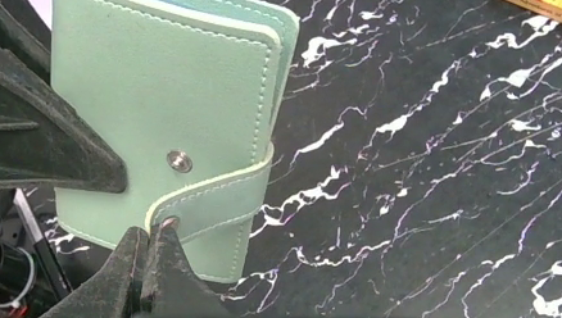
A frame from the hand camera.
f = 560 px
Find how much deeper point 45,225 is than point 281,27 in this image. Give it in mm. Reply in plain English.
Answer:
433 mm behind.
Tell me the distance from the camera to point 98,187. Give it in mm. Reply in plain English.
Answer:
Estimated at 185 mm.
What depth would a depth sensor at the camera report for point 273,199, in mm? Reply in plain English.
Answer:
I'd say 531 mm.
Compute the norm of the vector from point 526,71 to point 116,182. Give it in mm. Reply in plain English.
Answer:
It comes to 444 mm.
Report the point-to-point distance between point 273,199 and point 98,187. Give it in mm. Reply in plain English.
Answer:
The distance is about 351 mm.
Estimate the distance between the camera and point 353,137. Give it in mm. Reply in plain English.
Answer:
Close to 541 mm.
Let me know the depth of point 526,71. Give it in mm. Reply in plain English.
Answer:
Its depth is about 530 mm.
